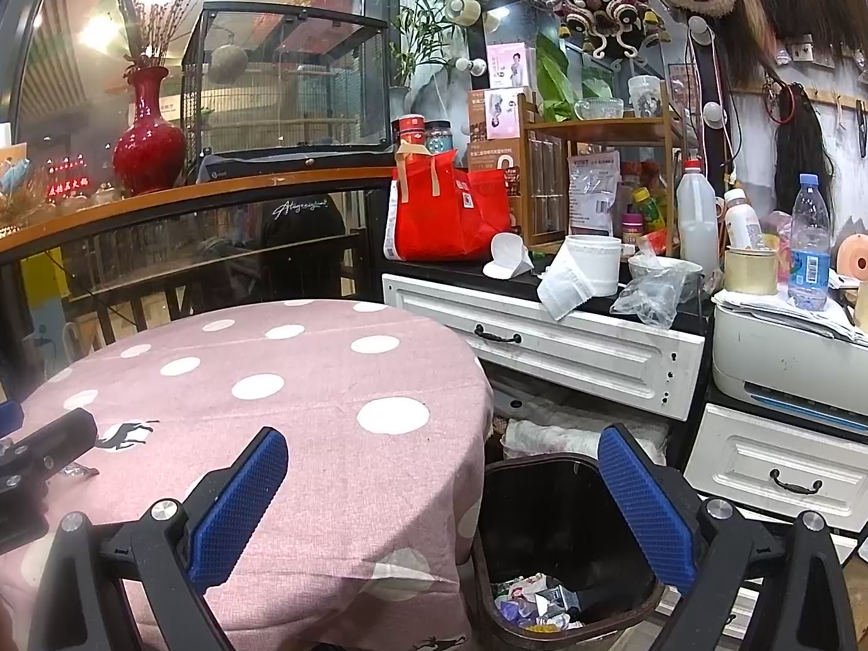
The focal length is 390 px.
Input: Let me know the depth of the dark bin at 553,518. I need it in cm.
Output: 55.7 centimeters.
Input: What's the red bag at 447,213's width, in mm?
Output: 295 millimeters.
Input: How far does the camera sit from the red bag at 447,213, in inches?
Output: 33.0 inches.
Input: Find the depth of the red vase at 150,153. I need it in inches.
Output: 28.0 inches.
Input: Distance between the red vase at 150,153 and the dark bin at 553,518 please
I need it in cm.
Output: 120.6 centimeters.
